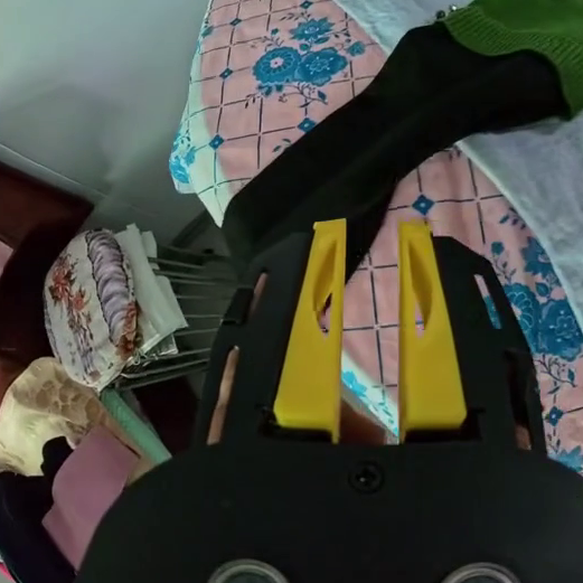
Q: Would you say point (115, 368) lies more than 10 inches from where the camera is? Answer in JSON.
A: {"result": true}
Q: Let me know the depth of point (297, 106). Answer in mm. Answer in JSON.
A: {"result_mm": 220}
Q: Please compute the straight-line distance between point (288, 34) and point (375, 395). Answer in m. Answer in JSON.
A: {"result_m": 0.307}
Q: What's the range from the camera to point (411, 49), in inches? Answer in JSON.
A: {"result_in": 6.6}
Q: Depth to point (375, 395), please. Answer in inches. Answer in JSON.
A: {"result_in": 7.7}
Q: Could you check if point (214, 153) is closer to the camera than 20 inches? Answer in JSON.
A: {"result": true}
